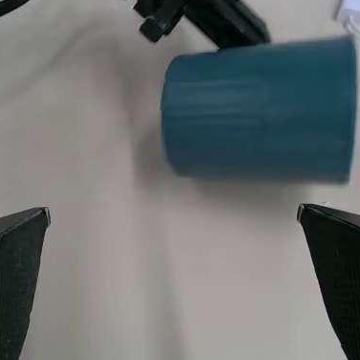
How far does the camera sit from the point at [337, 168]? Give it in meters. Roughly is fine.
Its depth is about 0.18 meters.
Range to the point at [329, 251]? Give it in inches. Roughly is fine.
Estimated at 3 inches.
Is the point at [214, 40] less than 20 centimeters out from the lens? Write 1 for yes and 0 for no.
0
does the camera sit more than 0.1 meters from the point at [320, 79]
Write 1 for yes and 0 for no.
1
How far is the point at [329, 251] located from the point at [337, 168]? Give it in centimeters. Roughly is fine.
Looks like 11 centimeters.
